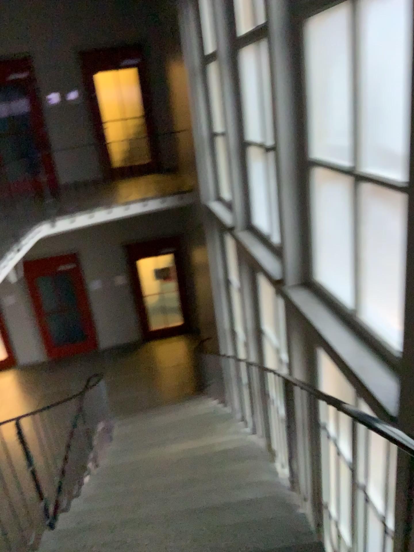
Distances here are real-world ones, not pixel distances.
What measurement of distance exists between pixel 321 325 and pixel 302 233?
71cm

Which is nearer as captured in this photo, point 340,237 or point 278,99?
point 340,237

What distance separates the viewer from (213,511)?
292 centimetres

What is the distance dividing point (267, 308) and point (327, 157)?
4.36 feet

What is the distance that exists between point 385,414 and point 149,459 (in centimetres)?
291

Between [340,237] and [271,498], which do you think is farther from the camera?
[271,498]

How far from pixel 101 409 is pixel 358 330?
3.05 m

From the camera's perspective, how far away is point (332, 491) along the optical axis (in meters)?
3.56

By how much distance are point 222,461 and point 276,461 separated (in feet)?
2.44

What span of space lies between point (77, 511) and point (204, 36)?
4.26 meters

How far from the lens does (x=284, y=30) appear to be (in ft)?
9.03

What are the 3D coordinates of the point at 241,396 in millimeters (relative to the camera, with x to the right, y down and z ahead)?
(374, 1336, 4879)

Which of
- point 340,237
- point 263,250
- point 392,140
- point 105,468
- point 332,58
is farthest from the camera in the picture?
point 105,468

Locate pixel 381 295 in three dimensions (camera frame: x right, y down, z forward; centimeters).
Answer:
(88, 13, 232)

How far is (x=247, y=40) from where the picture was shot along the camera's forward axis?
3.55m

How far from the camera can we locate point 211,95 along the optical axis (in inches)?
182

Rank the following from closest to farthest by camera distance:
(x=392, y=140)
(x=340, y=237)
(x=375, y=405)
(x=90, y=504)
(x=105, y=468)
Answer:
(x=392, y=140) → (x=375, y=405) → (x=340, y=237) → (x=90, y=504) → (x=105, y=468)

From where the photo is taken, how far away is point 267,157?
4.39 meters

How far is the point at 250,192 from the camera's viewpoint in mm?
4773

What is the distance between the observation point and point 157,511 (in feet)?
10.0

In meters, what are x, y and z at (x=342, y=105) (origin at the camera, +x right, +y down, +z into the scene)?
(0.81, -0.98, 2.75)

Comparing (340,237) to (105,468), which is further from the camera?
(105,468)

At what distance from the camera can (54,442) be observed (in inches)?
122
